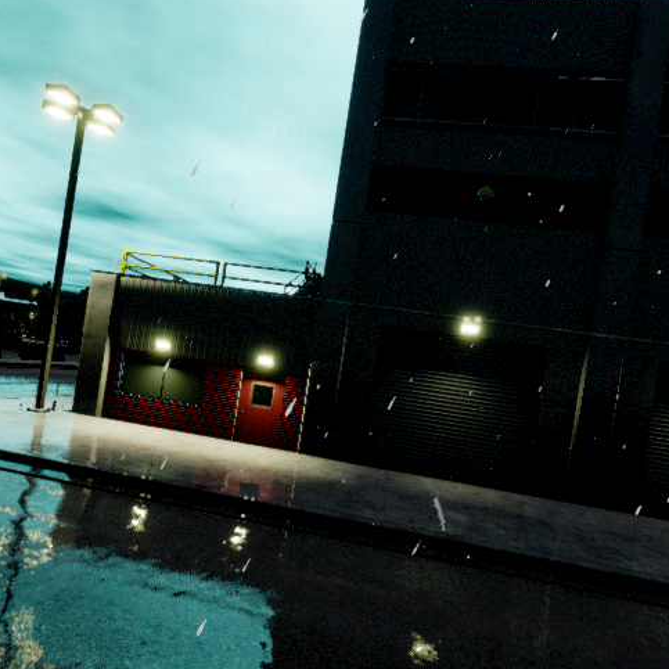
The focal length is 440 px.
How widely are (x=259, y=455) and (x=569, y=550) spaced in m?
8.05

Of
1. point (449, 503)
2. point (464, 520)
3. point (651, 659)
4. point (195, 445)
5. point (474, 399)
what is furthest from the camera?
point (474, 399)

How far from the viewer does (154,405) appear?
48.3 feet

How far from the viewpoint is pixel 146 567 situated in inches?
228

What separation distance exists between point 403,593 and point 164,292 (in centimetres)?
1230

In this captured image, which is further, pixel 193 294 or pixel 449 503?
pixel 193 294

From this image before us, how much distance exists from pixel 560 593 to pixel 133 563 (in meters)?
6.64

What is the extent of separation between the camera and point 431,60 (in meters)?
14.6

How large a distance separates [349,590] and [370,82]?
14346 millimetres

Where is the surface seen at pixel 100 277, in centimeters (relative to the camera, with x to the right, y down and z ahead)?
(-799, -185, 1520)

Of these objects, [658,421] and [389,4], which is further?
[389,4]

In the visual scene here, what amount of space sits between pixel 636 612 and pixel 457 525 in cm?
312

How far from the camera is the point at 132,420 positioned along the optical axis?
1476cm

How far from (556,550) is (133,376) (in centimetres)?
1334

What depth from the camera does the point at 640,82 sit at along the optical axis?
44.3ft

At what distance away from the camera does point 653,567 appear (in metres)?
8.11

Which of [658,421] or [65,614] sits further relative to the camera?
[658,421]

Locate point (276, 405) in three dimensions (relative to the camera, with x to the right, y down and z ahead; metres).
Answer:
(-1.91, 2.37, 14.28)

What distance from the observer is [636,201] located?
43.2 ft

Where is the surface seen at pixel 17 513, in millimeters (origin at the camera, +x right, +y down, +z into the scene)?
(-5144, 2921, 6886)

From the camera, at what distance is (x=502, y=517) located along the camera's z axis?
9.95 m

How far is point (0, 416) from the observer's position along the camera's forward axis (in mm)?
12649

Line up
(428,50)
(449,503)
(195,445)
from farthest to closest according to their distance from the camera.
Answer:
1. (428,50)
2. (195,445)
3. (449,503)
